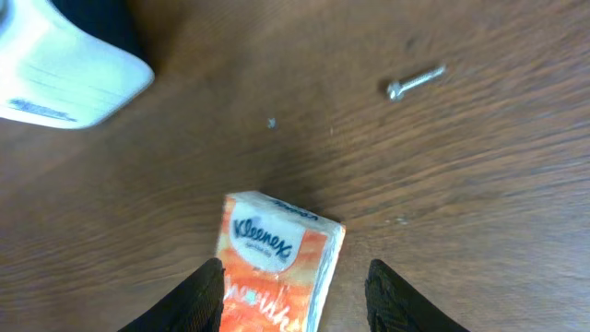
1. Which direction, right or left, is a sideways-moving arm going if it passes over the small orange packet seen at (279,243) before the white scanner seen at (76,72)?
left
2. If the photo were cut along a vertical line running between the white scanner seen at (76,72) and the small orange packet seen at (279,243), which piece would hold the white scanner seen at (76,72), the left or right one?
left
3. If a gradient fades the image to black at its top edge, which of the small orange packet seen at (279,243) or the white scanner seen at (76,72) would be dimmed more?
the white scanner
